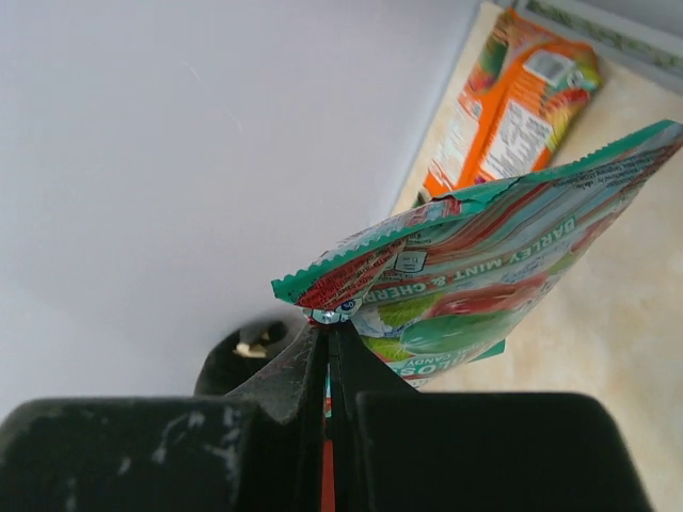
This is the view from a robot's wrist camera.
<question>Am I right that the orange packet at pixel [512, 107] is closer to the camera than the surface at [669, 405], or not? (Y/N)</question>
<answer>N</answer>
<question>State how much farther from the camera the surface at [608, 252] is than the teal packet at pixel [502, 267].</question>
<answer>Roughly 13.2 centimeters</answer>
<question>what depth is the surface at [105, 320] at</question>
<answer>Roughly 60.5 centimeters</answer>
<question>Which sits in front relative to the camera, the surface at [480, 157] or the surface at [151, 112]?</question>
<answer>The surface at [480, 157]</answer>
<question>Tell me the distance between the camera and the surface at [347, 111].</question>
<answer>Roughly 47.0 centimeters</answer>
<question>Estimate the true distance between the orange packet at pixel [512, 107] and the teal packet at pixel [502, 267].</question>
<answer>Roughly 23.0 centimeters</answer>
